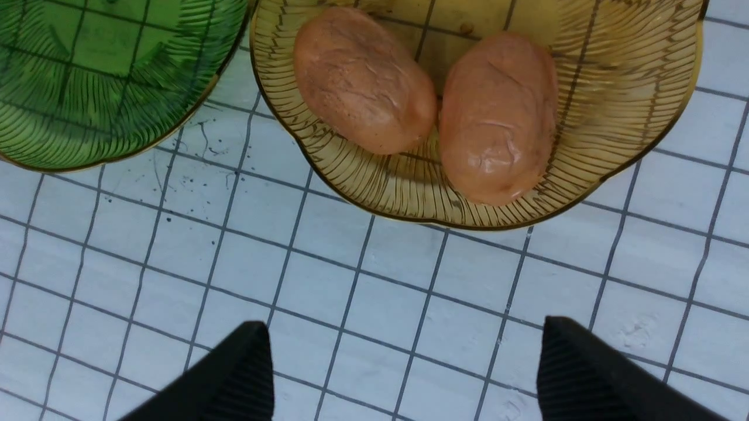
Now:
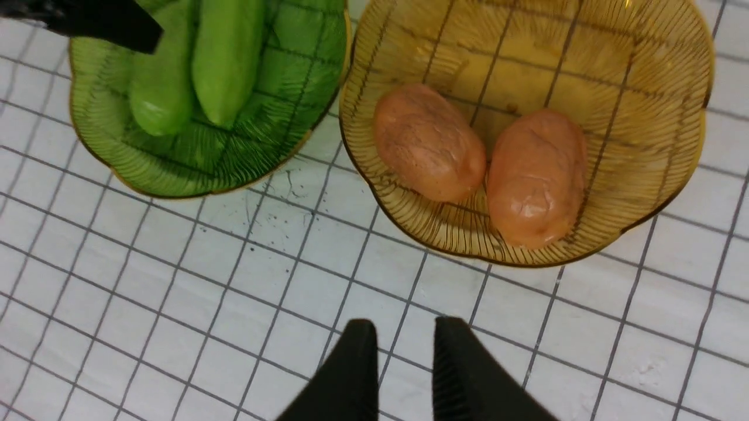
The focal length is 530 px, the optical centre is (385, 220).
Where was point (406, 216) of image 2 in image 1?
[345, 173]
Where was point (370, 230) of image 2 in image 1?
[306, 189]
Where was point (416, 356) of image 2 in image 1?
[369, 330]
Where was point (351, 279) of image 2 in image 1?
[289, 248]
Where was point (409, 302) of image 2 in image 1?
[359, 270]
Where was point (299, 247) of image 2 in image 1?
[224, 213]
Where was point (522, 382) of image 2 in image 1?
[493, 352]
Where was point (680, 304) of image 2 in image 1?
[669, 254]
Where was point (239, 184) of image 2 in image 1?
[140, 145]
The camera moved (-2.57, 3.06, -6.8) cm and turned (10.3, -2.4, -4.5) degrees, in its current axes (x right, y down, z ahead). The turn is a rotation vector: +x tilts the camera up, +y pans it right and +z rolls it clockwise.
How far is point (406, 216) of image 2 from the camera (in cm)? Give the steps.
In image 1: (345, 173)
Lens distortion: small
With the camera's turn undone = (345, 173) rotated by (-10.3, 2.4, 4.5) degrees = (367, 266)
Shift in y = 266 - 216 = 50 px
Pixels from centre = 266 - 220 = 46 px
Depth = (focal length * move down - pixels from centre * move ahead) / shift = (530 * 3.06 - 46 * (-6.8)) / 50 = (1621.8 - (-312.8)) / 50 = 1934.6 / 50 = 38.7 cm
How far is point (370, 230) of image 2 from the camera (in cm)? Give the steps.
In image 1: (306, 189)
Lens distortion: small
With the camera's turn undone = (306, 189) rotated by (-10.3, 2.4, 4.5) degrees = (327, 279)
Shift in y = 279 - 230 = 49 px
Pixels from centre = 279 - 220 = 59 px
Depth = (focal length * move down - pixels from centre * move ahead) / shift = (530 * 3.06 - 59 * (-6.8)) / 49 = (1621.8 - (-401.2)) / 49 = 2023 / 49 = 41.3 cm
